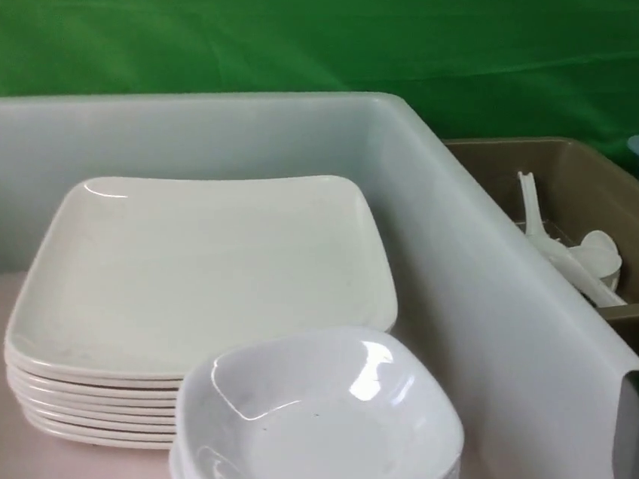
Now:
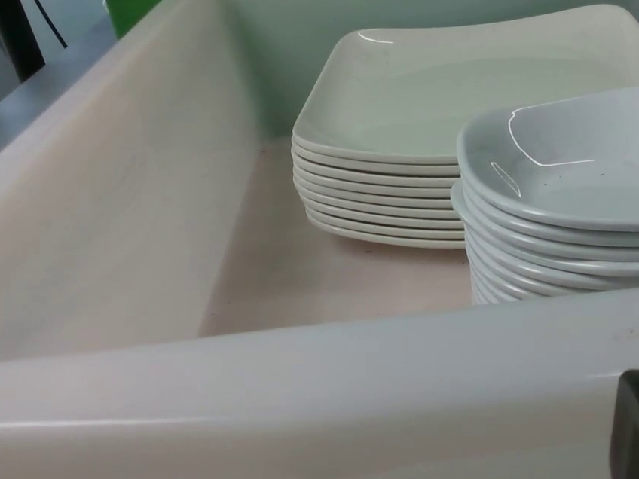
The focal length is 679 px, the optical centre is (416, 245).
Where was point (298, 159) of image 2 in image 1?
[12, 367]
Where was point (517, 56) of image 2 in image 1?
[259, 221]
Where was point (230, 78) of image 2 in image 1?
out of view
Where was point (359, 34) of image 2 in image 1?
[91, 185]
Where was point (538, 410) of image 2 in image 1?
out of view
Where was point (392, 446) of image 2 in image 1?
out of view
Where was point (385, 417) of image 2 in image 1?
out of view
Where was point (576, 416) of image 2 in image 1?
out of view
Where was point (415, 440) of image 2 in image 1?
out of view
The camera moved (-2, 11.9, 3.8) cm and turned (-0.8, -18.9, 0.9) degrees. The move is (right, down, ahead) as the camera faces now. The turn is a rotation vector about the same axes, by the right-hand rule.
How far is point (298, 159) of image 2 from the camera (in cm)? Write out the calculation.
In image 1: (12, 367)
Lens distortion: small
Without the rotation = (12, 367) rotated by (0.8, 18.9, -0.9) degrees = (276, 347)
Disparity in y = 347 - 159 = 188 px
Pixels from centre = 347 - 245 = 102 px
Depth = (focal length · move down - pixels from centre · move ahead) / disparity = (679 · 11.9 - 102 · 3.8) / 188 = (8080.1 - 387.6) / 188 = 7692.5 / 188 = 40.9 cm
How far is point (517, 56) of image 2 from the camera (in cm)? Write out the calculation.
In image 1: (259, 221)
Lens distortion: small
Without the rotation = (259, 221) rotated by (0.8, 18.9, -0.9) degrees = (485, 213)
Disparity in y = 213 - 56 = 157 px
Pixels from centre = 213 - 245 = -32 px
Depth = (focal length · move down - pixels from centre · move ahead) / disparity = (679 · 11.9 - (-32) · 3.8) / 157 = (8080.1 - (-121.6)) / 157 = 8201.7 / 157 = 52.2 cm
